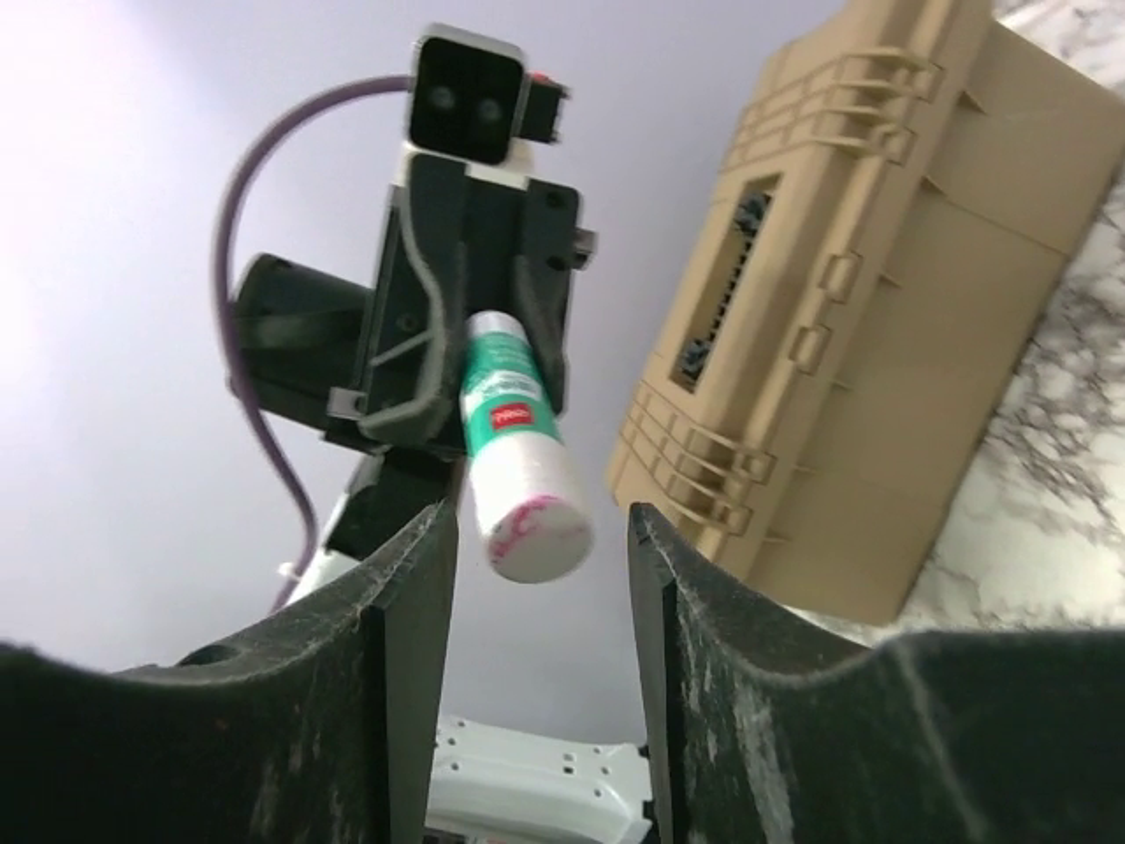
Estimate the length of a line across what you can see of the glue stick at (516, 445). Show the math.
True size ≈ 1.8 cm
Opposite edges: (470, 459), (557, 434)
Size in pixels = √((557 − 470)² + (459 − 434)²) = 91 px
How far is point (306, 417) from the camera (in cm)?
33.0
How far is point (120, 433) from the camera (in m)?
0.73
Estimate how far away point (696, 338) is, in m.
0.57
